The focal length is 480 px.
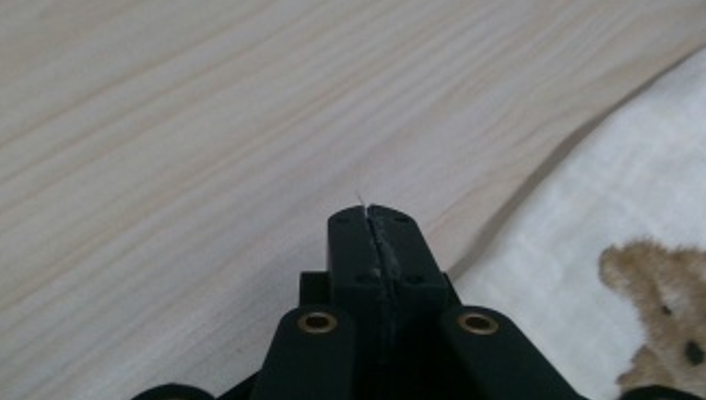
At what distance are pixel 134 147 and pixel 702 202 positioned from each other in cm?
17.3

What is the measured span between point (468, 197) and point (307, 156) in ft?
0.168

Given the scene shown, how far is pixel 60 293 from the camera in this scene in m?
0.124

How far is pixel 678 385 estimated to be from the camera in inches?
4.69

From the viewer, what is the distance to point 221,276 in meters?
0.129

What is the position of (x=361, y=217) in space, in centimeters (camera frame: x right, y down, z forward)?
(0.2, 0.4, 10.0)

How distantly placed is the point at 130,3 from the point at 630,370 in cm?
20.5

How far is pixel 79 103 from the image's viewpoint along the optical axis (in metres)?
0.158

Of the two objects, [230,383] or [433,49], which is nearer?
[230,383]

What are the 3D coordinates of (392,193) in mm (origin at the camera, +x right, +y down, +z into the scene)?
(12, -2, 145)

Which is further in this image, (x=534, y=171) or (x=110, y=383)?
(x=534, y=171)

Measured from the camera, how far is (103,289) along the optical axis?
0.125 meters

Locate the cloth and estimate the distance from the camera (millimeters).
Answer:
(650, 160), 149 millimeters

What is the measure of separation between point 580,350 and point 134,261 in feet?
0.388

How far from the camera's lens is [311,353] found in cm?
6.4

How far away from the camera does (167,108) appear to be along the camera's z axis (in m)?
0.158

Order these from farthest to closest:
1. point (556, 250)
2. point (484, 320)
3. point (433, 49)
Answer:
point (433, 49) > point (556, 250) > point (484, 320)

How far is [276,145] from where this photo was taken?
15.2 cm
